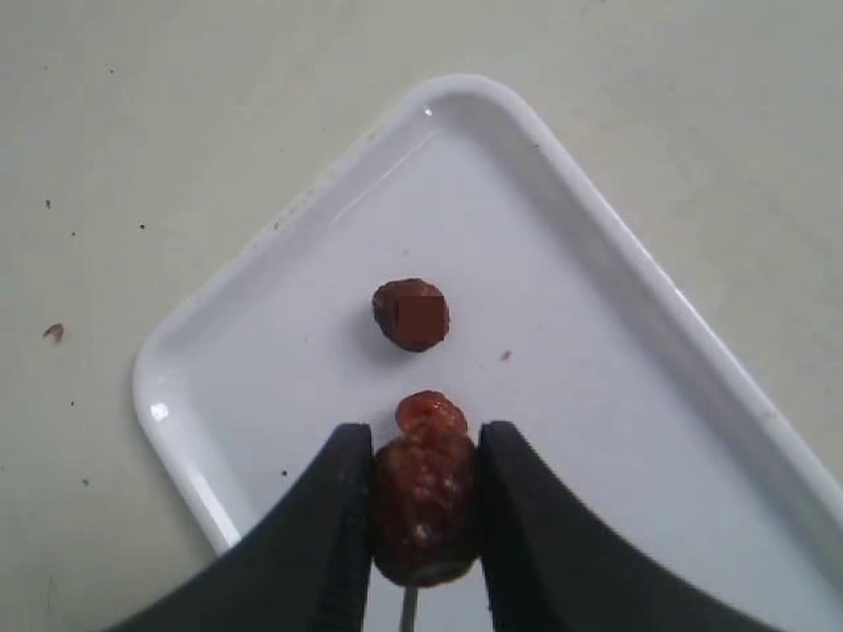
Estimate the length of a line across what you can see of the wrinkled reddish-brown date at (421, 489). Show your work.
Real size ≈ 1.7 cm
Edge pixels: (373, 489), (476, 489)
Apparent size = 476 - 373 = 103 px
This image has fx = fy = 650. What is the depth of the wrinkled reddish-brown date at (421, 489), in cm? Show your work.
Distance = focal length * real size / apparent size = 650 * 1.7 / 103 = 10.7 cm
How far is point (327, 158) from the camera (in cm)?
24.3
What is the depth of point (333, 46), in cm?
24.1
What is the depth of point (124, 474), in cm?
28.4
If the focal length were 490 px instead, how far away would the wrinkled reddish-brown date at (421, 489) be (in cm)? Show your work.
Distance = focal length * real size / apparent size = 490 * 1.7 / 103 = 8.1 cm
